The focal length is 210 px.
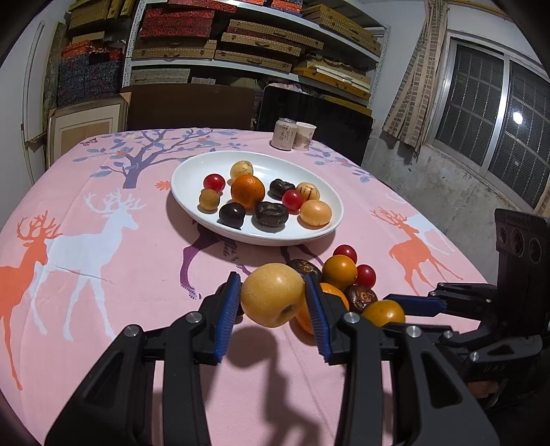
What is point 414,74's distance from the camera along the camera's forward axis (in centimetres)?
100.7

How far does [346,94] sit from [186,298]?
180.0cm

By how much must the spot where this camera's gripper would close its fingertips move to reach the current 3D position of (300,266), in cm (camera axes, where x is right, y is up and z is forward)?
(2.9, -0.5, 7.7)

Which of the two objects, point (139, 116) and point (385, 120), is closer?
point (139, 116)

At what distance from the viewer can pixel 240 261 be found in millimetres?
221

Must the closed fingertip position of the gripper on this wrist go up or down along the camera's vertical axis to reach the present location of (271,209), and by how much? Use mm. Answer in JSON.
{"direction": "up", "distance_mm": 55}

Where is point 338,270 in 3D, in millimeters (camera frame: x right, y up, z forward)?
(66, -44, 200)

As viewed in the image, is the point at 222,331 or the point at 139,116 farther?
the point at 139,116

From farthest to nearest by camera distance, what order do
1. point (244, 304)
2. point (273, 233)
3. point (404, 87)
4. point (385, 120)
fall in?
point (385, 120), point (404, 87), point (273, 233), point (244, 304)

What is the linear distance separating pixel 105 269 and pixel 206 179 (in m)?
0.181

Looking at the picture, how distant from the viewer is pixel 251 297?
11.5cm

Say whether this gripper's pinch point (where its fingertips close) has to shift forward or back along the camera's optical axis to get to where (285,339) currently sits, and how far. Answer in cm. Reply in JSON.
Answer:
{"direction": "forward", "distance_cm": 3.0}

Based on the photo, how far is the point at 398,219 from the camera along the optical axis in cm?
39.7

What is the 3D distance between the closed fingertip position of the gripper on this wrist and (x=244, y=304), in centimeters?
2.3

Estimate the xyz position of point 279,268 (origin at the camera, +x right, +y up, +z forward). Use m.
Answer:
(0.004, -0.024, 0.121)

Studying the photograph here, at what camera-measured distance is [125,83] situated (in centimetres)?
85.2

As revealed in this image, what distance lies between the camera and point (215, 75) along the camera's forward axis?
1.107m

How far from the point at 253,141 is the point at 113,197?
1.447 ft

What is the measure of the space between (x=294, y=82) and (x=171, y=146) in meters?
1.257

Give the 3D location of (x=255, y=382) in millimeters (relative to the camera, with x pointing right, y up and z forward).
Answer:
(-12, -116, 124)

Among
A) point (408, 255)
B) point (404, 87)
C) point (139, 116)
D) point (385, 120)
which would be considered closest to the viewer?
point (408, 255)

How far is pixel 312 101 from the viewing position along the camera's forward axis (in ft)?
4.149

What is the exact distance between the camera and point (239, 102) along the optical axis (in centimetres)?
120.4

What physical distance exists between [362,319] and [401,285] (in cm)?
21.9

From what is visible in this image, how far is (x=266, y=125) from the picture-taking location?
4.183ft

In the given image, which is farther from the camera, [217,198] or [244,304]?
[217,198]

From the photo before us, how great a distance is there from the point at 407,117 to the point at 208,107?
1.410 m
